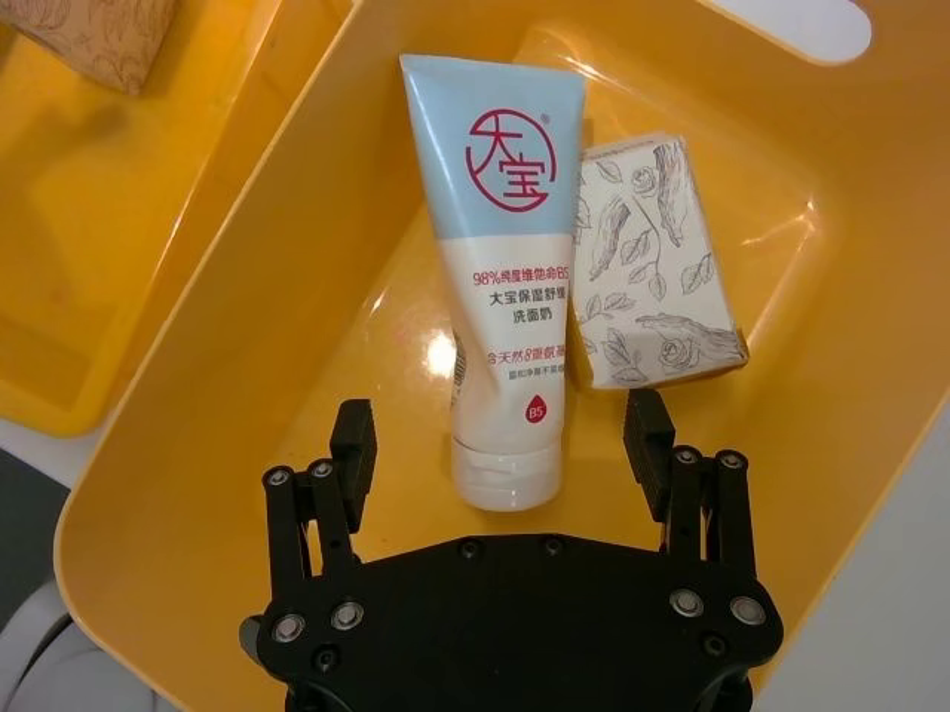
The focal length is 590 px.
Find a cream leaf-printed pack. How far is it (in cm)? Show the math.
Position in the image: (653, 260)
Edges: (614, 145), (673, 379)
Size in the image = √((673 − 614)² + (379 − 145)²) = 241 px
True size ≈ 9.1 cm
Depth = focal length × true size ÷ size in the image = 590 × 9.1 ÷ 241 = 22.3 cm
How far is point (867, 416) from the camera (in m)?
0.191
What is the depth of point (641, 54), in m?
0.255
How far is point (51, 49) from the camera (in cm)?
25.0
